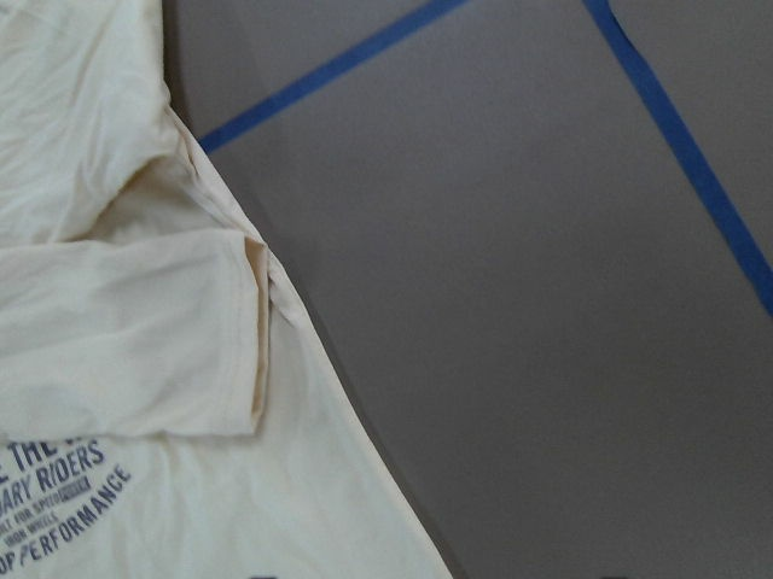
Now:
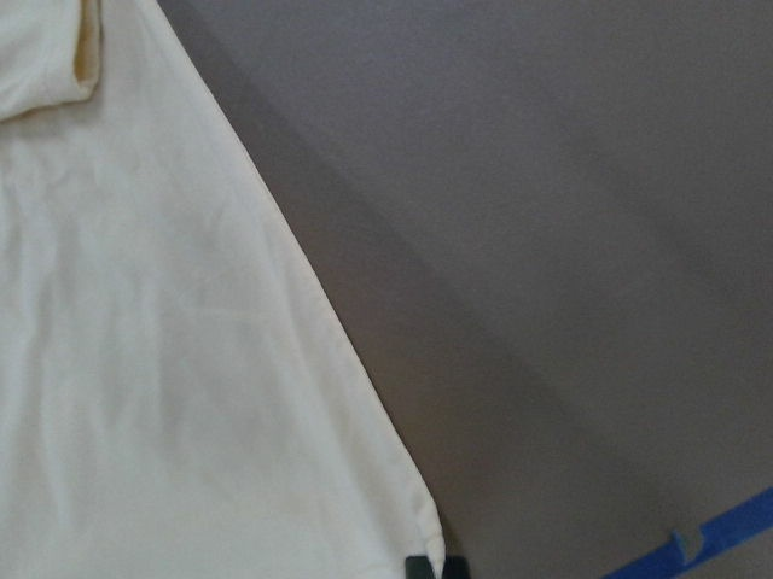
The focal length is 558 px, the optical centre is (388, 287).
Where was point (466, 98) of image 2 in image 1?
[561, 411]
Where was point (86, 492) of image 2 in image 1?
out of view
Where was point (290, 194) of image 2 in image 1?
[398, 470]
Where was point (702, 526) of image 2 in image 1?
out of view
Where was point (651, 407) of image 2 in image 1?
out of view
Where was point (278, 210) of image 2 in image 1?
[387, 483]
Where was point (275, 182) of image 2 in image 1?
[386, 457]
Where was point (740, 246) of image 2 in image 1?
out of view
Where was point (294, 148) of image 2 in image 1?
[404, 430]
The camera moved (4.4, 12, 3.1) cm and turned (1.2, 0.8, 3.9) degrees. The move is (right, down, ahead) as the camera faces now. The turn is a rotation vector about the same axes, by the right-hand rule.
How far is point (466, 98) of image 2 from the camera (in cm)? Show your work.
Match in image 1: (561, 411)
Lens distortion: small
With the camera's turn undone = (561, 411) rotated by (-1.2, -0.8, -3.9) degrees = (562, 411)
Shift in y = 411 − 98 = 313 px
Pixels from centre = 411 − 287 = 124 px
Depth = (focal length × move down − pixels from centre × move ahead) / shift = (558 × 12 − 124 × 3.1) / 313 = (6696 − 384.4) / 313 = 6311.6 / 313 = 20.2 cm
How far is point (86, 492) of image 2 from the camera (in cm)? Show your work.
Match in image 1: out of view, so can't triangulate
Depth ≈ 21.5 cm
